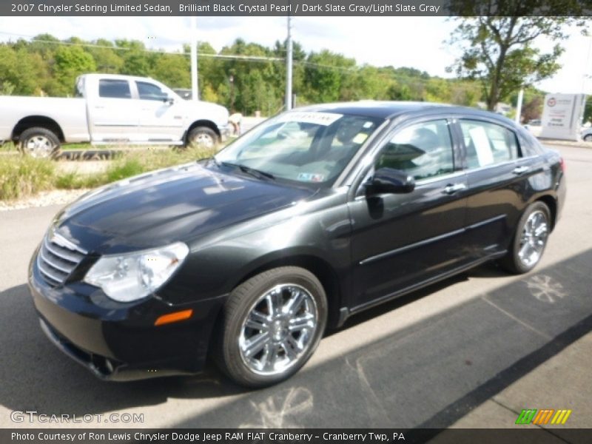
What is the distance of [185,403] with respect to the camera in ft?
9.15

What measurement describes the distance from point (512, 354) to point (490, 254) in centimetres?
123

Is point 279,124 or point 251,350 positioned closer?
point 251,350

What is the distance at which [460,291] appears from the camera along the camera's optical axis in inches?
175

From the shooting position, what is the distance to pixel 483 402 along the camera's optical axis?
2.75m

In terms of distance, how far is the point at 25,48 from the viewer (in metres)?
53.5

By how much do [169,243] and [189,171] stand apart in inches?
54.4

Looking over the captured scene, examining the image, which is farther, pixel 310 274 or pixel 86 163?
pixel 86 163

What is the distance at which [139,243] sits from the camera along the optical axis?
2.60m

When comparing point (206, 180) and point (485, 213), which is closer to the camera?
point (206, 180)

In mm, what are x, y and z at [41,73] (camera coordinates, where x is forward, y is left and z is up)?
(57219, 29756, 17318)

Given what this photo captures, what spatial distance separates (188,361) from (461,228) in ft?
7.97

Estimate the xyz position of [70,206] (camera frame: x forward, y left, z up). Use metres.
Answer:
(3.45, 1.59, 0.11)

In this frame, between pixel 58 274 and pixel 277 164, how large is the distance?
5.52 feet

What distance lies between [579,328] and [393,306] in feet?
4.65

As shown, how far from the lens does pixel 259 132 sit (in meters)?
4.35

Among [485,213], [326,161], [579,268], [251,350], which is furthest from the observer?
[579,268]

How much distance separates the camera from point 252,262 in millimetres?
2686

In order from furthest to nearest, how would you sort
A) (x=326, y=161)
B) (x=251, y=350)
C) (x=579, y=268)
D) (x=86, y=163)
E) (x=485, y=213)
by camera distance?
(x=86, y=163) → (x=579, y=268) → (x=485, y=213) → (x=326, y=161) → (x=251, y=350)

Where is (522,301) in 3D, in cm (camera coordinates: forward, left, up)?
(427, -198, -69)

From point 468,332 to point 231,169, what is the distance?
2.18 m

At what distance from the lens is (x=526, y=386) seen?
288 centimetres

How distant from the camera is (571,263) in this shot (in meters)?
5.39
